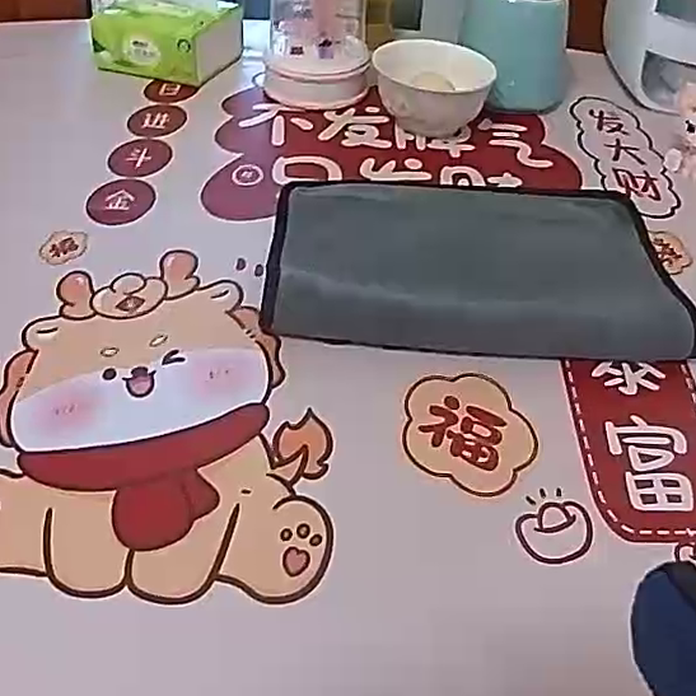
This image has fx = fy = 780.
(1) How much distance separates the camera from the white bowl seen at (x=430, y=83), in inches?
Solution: 27 inches
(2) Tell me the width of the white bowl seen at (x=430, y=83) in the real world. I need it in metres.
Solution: 0.10 metres
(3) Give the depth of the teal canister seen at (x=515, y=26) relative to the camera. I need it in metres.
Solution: 0.67 metres
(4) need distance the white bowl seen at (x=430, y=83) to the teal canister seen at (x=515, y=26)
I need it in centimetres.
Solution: 10 centimetres
